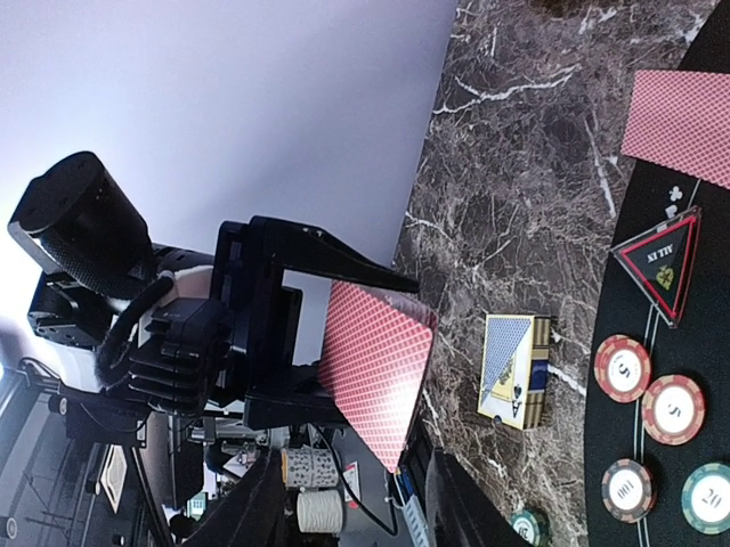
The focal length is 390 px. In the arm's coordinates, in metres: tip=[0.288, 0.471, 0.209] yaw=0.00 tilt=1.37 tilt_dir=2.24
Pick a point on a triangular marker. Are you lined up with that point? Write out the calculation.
Triangular marker: at (657, 256)
Spot straight below the gripper: (689, 414)
Gap right in the image ≈ 0.001 m
Gap up in the image ≈ 0.094 m
Image right, in the arm's axes = (cos(yaw), sin(yaw)) = (cos(0.00), sin(0.00)) = (1.000, 0.000)
Image up, in the arm's axes = (-sin(yaw), cos(yaw)) = (0.000, 1.000)
Move = gap right * image right + gap up * image up = 0.001 * (1.000, 0.000) + 0.094 * (0.000, 1.000) = (0.001, 0.094) m
Target = tip + move = (0.288, 0.471) + (0.001, 0.094) = (0.289, 0.565) m
Length of the move = sqrt(0.001^2 + 0.094^2) = 0.094 m
Lined up (within 0.02 m)? 0.094 >= 0.02, so no
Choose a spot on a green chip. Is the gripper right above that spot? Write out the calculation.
Green chip: at (528, 523)
Spot straight below the gripper: (689, 414)
Gap right in the image ≈ -0.147 m
Gap up in the image ≈ -0.069 m
Image right, in the arm's axes = (cos(yaw), sin(yaw)) = (cos(0.00), sin(0.00)) = (1.000, 0.000)
Image up, in the arm's axes = (-sin(yaw), cos(yaw)) = (0.000, 1.000)
Move = gap right * image right + gap up * image up = -0.147 * (1.000, 0.000) + (-0.069) * (0.000, 1.000) = (-0.147, -0.069) m
Target = tip + move = (0.288, 0.471) + (-0.147, -0.069) = (0.141, 0.402) m
Length of the move = sqrt((-0.147)^2 + (-0.069)^2) = 0.162 m
Lined up (within 0.02 m)? 0.162 >= 0.02, so no
